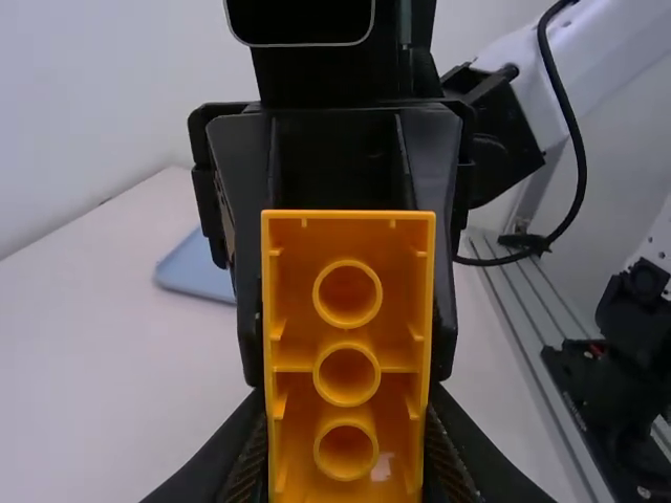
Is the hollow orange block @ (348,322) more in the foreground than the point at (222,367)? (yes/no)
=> yes
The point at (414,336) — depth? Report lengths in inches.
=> approx. 3.2 in
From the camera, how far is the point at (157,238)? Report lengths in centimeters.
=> approx. 62.0 cm
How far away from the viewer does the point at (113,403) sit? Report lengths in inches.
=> approx. 14.1 in
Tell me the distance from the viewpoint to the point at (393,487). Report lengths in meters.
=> approx. 0.085 m
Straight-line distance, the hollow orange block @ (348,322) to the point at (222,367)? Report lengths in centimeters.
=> approx. 38.2 cm
